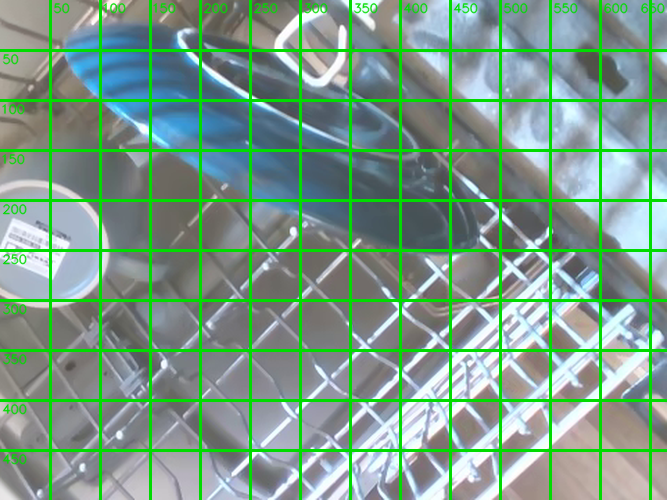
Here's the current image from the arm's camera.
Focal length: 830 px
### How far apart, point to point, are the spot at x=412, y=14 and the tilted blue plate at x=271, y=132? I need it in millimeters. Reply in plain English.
distance from the spot at x=412, y=14 to the tilted blue plate at x=271, y=132 is roughly 67 mm

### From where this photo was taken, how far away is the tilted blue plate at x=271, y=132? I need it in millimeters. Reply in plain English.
The range from the camera to the tilted blue plate at x=271, y=132 is 313 mm.

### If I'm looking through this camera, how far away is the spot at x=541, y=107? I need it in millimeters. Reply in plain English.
The range from the camera to the spot at x=541, y=107 is 295 mm.

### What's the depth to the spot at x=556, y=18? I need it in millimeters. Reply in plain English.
The depth of the spot at x=556, y=18 is 288 mm.

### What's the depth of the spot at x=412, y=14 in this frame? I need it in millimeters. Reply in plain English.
The spot at x=412, y=14 appears at a camera distance of 297 mm.

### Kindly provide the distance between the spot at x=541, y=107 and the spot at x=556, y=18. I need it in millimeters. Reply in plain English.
Measured point to point, the spot at x=541, y=107 and the spot at x=556, y=18 are 30 mm apart.

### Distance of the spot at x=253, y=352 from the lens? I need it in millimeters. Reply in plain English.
The depth of the spot at x=253, y=352 is 567 mm.

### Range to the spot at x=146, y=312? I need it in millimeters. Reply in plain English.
The camera's distance to the spot at x=146, y=312 comes out to 565 mm.

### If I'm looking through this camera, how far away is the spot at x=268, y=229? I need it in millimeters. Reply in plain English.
The scene depth at the spot at x=268, y=229 is 564 mm.

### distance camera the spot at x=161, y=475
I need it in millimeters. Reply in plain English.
In this image, the depth of the spot at x=161, y=475 is roughly 578 mm.

